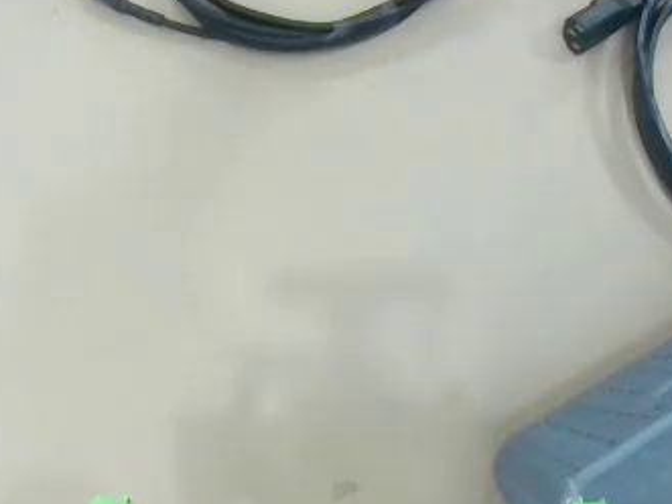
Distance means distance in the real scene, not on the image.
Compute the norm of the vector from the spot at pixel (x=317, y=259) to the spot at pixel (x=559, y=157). 13.1 cm.
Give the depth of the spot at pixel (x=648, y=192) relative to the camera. 36.0 cm.
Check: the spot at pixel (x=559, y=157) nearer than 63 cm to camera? Yes.
